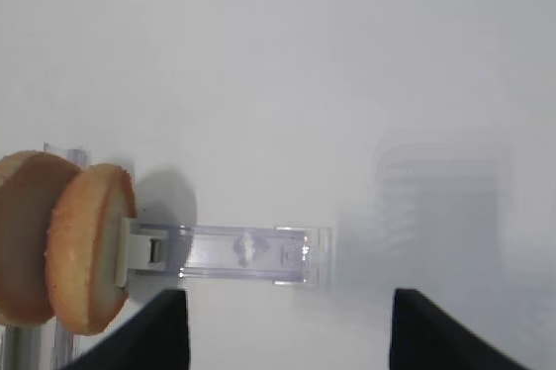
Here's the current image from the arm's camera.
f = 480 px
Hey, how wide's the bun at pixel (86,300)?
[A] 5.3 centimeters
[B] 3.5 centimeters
B
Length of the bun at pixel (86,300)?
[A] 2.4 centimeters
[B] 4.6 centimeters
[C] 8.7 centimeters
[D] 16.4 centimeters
C
